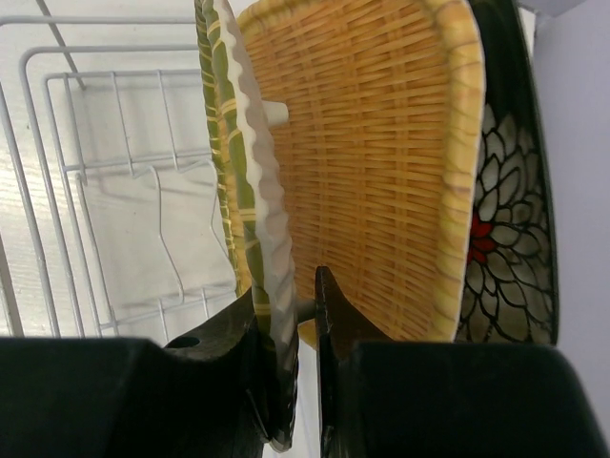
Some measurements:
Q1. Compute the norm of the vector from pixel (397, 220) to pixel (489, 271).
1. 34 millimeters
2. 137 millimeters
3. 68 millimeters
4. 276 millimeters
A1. 3. 68 millimeters

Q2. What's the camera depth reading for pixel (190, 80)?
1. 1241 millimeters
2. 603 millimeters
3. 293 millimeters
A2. 3. 293 millimeters

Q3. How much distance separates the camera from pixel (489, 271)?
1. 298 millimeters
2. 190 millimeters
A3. 2. 190 millimeters

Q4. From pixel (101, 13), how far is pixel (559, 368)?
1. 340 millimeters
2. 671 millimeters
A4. 1. 340 millimeters

